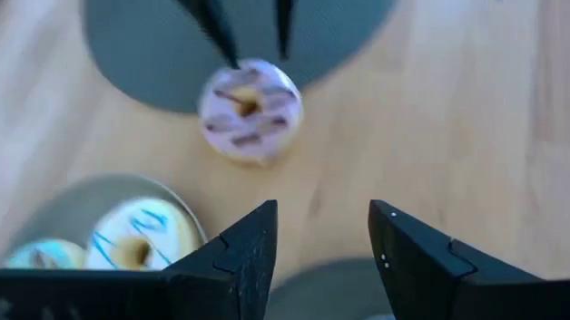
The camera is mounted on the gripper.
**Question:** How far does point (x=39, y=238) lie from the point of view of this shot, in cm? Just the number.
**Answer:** 25.6

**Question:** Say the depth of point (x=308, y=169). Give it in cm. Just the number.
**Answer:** 25.9

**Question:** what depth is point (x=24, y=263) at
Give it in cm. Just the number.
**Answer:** 23.7

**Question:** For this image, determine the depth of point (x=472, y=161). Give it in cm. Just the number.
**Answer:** 24.0

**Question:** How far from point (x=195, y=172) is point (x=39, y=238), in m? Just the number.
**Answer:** 0.145

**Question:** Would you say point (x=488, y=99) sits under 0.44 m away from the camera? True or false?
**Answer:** true

